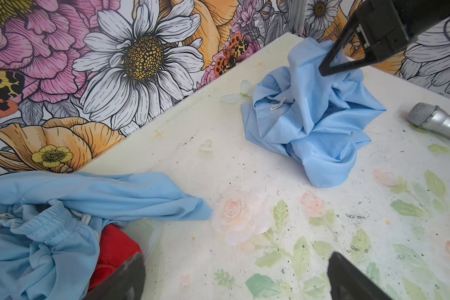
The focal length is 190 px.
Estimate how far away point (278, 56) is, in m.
0.61
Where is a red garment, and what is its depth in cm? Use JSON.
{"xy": [119, 247], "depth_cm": 28.8}
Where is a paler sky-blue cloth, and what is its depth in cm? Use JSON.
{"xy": [315, 126], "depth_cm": 33.9}
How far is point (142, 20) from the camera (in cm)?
38.8
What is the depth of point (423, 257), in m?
0.30
